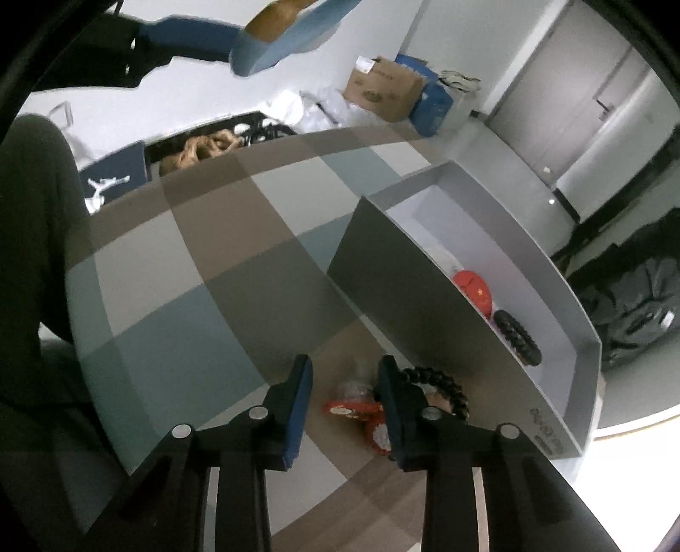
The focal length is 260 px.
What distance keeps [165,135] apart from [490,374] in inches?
40.99

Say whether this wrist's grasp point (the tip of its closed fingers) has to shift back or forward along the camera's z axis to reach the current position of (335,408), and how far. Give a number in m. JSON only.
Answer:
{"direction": "back", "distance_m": 0.018}

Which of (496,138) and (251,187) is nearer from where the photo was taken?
(251,187)

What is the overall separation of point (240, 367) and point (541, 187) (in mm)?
2361

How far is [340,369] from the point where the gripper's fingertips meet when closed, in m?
0.005

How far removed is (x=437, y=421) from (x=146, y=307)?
0.143 meters

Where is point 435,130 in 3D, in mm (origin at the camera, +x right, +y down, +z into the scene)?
(477, -891, 1149)

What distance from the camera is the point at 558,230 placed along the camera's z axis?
51.76 inches

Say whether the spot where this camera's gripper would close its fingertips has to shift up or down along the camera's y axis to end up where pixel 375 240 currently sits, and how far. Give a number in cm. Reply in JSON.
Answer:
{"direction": "up", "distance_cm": 6.1}

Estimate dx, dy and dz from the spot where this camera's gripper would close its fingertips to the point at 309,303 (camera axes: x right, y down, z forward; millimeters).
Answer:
(-22, -32, 12)

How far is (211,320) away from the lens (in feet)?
0.393

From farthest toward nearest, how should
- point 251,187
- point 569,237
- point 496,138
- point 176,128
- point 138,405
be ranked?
1. point 496,138
2. point 569,237
3. point 176,128
4. point 251,187
5. point 138,405

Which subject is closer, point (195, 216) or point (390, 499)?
point (390, 499)

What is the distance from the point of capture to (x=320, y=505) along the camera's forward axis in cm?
9.5

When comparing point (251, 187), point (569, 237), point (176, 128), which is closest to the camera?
point (251, 187)

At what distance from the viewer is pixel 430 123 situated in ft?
3.500

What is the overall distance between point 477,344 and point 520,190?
177.4 centimetres

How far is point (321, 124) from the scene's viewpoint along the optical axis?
2.732 feet

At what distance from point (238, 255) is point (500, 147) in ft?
7.468

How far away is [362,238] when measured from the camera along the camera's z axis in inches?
4.63

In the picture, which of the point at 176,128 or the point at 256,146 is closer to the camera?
the point at 256,146

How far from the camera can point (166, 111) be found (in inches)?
21.20

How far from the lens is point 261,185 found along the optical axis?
166 mm

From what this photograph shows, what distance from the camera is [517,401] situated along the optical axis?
0.099 meters

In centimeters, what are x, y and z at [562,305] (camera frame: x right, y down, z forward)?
(15.6, 0.7, 14.2)

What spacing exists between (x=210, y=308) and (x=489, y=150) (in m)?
2.012

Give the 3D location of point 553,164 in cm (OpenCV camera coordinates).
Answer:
(173.8, -110.8, 148.1)
